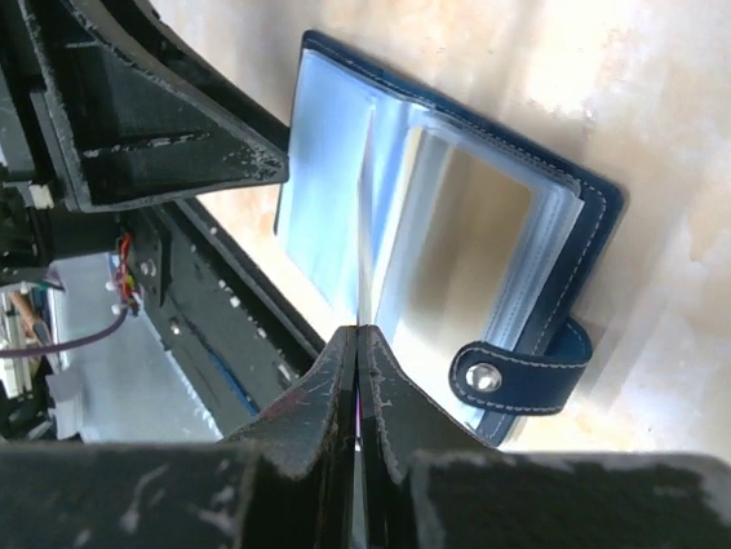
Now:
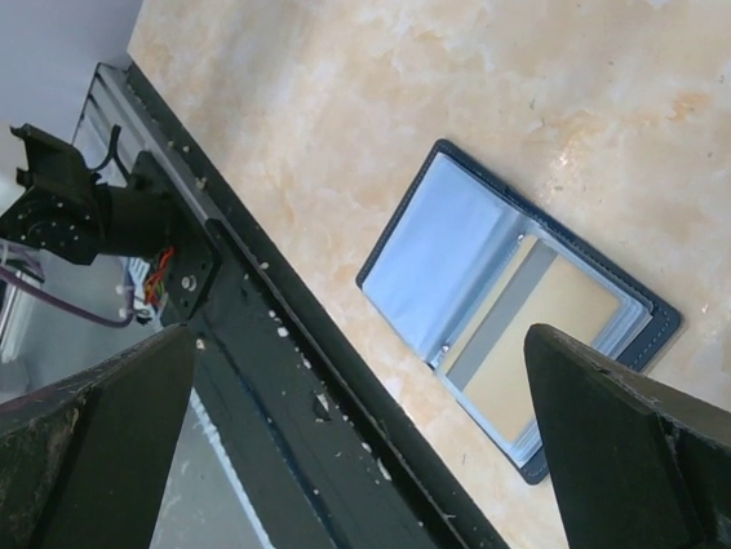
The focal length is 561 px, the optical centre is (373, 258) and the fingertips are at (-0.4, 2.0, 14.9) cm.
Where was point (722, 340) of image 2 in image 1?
[685, 215]
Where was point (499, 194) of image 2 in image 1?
[374, 83]
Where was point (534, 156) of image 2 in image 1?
[403, 16]
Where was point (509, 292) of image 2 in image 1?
[410, 209]
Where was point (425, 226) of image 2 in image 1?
[314, 148]
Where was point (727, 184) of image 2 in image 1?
out of view
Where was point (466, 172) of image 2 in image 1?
[337, 65]
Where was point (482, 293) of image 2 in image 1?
[385, 217]
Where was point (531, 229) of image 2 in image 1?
[415, 119]
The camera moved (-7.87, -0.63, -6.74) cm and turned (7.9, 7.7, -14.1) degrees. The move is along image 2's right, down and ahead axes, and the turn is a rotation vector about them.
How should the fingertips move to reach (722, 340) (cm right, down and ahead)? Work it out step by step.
Match in image 1: (685, 215)
Lens distortion: small
With the camera's turn undone = (685, 215) rotated by (-7.9, -7.7, 14.1) degrees = (587, 356)
Shift in x = 587 − 722 = -135 px
Pixels from centre = 587 − 373 = 214 px
Depth = (focal length × move right − pixels from centre × move ahead) / shift = (561 × (-7.87) − 214 × (-6.74)) / (-135) = (-4415.07 − (-1442.36)) / (-135) = -2972.71 / (-135) = 22.0 cm
Right of the camera ≈ 13.8 cm
Down from the camera ≈ 3.3 cm
From the fingertips = (right, down, depth) − fingertips = (13.8, 3.3, 22.0) − (-0.4, 2.0, 14.9) = (14.2, 1.3, 7.1) cm
Would closing now pinch that exact spot? no
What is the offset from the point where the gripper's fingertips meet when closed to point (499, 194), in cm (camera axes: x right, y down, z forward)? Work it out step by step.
Match in image 1: (374, 83)
Lens distortion: small
With the camera's turn undone = (374, 83) rotated by (-7.9, -7.7, 14.1) degrees = (332, 160)
Shift in x = 332 − 499 = -167 px
Pixels from centre = 332 − 373 = -41 px
Depth = (focal length × move right − pixels from centre × move ahead) / shift = (561 × (-7.87) − (-41) × (-6.74)) / (-167) = (-4415.07 − 276.34) / (-167) = -4691.41 / (-167) = 28.1 cm
Right of the camera = (x − centre x) × depth / focal length = (499 − 373) × 28.1 / 561 = 6.3 cm
Down from the camera = (y − centre y) × depth / focal length = (194 − 258) × 28.1 / 561 = -3.2 cm
From the fingertips = (right, down, depth) − fingertips = (6.3, -3.2, 28.1) − (-0.4, 2.0, 14.9) = (6.7, -5.2, 13.2) cm
Would closing now pinch that exact spot? no
